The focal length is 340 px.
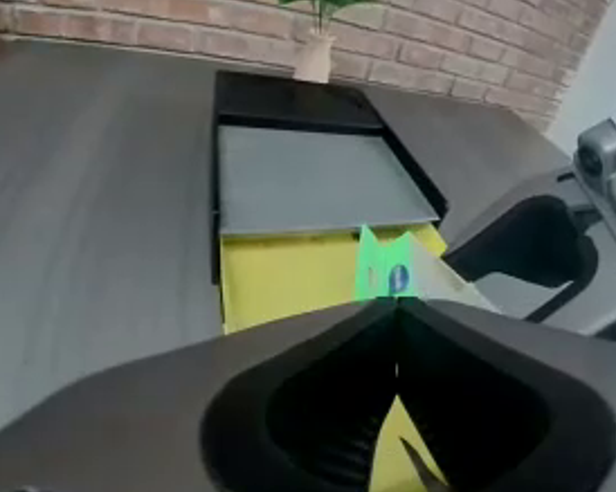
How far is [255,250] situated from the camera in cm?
31.3

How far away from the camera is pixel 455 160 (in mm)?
542

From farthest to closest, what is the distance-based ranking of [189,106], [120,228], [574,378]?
1. [189,106]
2. [120,228]
3. [574,378]

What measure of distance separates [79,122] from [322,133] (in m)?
0.315

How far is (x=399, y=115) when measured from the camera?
2.021ft

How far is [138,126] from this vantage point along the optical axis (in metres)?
0.421

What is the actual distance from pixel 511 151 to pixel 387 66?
13.59 inches

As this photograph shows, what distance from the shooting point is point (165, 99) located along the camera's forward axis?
18.83 inches

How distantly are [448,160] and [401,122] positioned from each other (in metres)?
0.128

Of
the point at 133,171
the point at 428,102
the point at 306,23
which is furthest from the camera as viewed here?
the point at 428,102

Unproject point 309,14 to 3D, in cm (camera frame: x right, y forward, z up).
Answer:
(-1.6, 56.3, 44.4)

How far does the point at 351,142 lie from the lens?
364 mm

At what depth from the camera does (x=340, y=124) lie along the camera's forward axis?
14.26 inches

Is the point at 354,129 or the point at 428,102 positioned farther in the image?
the point at 428,102

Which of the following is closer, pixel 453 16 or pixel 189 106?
pixel 189 106

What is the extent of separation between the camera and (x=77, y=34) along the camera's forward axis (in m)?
0.527

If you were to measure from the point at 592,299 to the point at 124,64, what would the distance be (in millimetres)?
684

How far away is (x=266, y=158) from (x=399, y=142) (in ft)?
0.495

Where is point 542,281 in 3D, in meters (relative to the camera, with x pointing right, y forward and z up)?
(0.146, 0.192, -0.032)

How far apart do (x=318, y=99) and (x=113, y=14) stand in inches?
18.25

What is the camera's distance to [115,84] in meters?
0.473

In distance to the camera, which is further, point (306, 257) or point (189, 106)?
point (189, 106)

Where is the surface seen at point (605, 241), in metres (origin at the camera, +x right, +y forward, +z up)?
(0.132, 0.122, -0.008)
